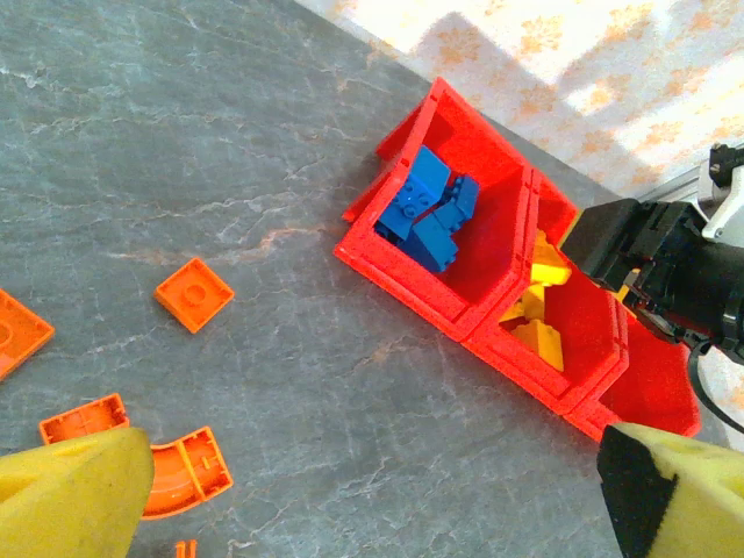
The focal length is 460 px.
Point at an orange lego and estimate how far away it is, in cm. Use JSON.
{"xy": [192, 293], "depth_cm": 26.0}
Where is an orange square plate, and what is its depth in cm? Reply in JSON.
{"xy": [24, 331], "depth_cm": 20.6}
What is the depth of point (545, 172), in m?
0.618
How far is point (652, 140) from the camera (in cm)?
67.9
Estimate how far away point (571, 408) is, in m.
0.376
